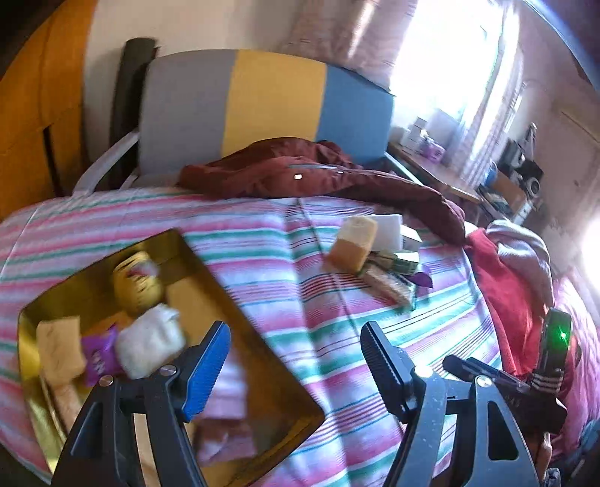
Measured from the camera, pixel (141,351) is 16.7 cm away.
The camera is separated from pixel (393,165) by 94.7 cm.
Of pixel (448,320) and pixel (444,367), the camera is farther from pixel (448,320).
Of pixel (153,148) and pixel (162,311), the one nearer the lens is pixel (162,311).
